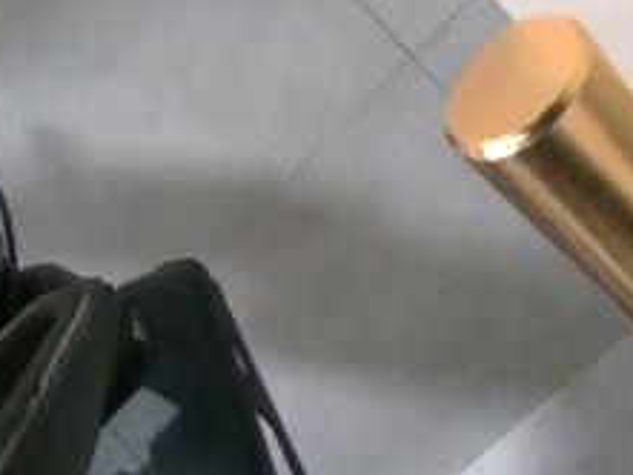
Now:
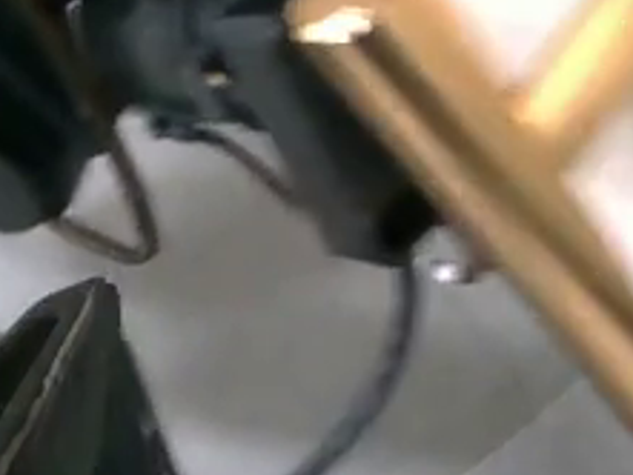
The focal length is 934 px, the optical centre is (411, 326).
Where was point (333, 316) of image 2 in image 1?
[414, 240]
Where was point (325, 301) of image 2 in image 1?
[405, 226]
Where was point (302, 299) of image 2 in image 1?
[381, 224]
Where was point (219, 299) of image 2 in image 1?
[298, 227]
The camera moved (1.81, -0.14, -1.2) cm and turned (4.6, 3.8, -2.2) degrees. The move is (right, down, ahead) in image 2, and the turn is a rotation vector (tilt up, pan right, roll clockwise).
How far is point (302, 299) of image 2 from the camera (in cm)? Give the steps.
In image 1: (381, 224)
Lens distortion: small
With the camera's turn undone = (381, 224) rotated by (-4.6, -3.8, 2.2) degrees = (322, 297)
Disparity in x = 322 − 302 = 20 px
Pixels from centre = 322 − 411 = -89 px
Depth = (focal length × move right − pixels from centre × move ahead) / disparity = (934 × 1.81 − (-89) × (-1.2)) / 20 = (1690.54 − 106.8) / 20 = 1583.74 / 20 = 79.2 cm
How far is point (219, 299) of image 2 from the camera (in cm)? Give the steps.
In image 1: (298, 227)
Lens distortion: small
With the camera's turn undone = (298, 227) rotated by (-4.6, -3.8, 2.2) degrees = (238, 296)
Disparity in x = 238 − 219 = 19 px
Pixels from centre = 238 − 411 = -173 px
Depth = (focal length × move right − pixels from centre × move ahead) / disparity = (934 × 1.81 − (-173) × (-1.2)) / 19 = (1690.54 − 207.6) / 19 = 1482.94 / 19 = 78.0 cm
